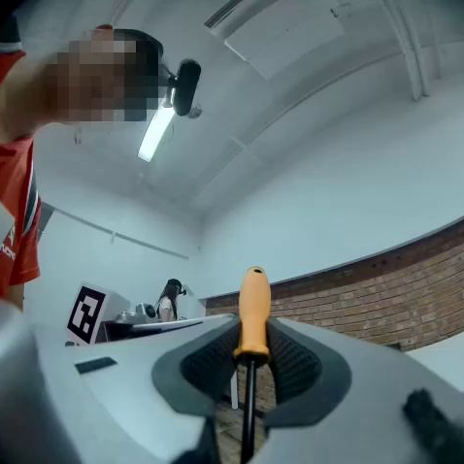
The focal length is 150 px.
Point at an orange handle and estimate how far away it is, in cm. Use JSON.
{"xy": [254, 299], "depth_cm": 11.1}
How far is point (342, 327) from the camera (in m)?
0.942
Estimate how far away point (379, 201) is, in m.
0.908
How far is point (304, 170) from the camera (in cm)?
154.4
